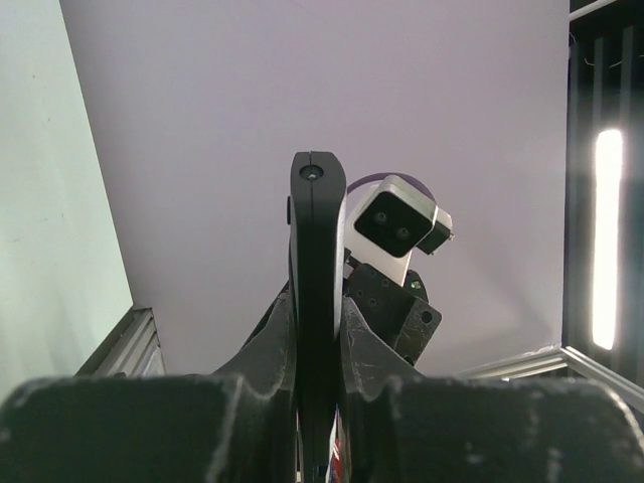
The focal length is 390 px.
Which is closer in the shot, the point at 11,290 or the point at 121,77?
the point at 11,290

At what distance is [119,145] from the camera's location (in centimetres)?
68.3

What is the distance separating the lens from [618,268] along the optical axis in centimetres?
177.8

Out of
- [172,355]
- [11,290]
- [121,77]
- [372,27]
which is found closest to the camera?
[11,290]

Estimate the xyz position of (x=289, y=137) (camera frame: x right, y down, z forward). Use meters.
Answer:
(-0.068, -0.202, 0.738)

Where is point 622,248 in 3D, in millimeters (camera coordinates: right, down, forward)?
(1340, 15, 1757)

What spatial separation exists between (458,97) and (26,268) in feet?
2.490

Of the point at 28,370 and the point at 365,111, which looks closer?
the point at 28,370

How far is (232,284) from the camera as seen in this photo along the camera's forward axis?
0.782 metres

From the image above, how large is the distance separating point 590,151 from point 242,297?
6.123ft

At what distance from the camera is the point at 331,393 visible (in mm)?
106

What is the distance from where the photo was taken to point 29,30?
0.464 meters

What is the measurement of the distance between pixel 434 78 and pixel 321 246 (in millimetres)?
783

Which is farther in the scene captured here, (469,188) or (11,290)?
(469,188)

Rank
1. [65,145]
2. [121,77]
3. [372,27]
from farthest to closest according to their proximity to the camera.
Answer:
1. [372,27]
2. [121,77]
3. [65,145]

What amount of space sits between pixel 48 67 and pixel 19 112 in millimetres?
121

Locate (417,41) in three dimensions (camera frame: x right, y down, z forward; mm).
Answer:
(174, -386, 743)

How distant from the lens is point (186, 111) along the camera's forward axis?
0.693 m

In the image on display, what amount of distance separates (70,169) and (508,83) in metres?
0.799

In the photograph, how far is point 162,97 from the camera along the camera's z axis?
680 millimetres

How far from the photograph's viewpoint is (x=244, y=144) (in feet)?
2.378

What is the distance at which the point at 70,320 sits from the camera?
0.453 metres

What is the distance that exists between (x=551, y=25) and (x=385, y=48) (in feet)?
1.174
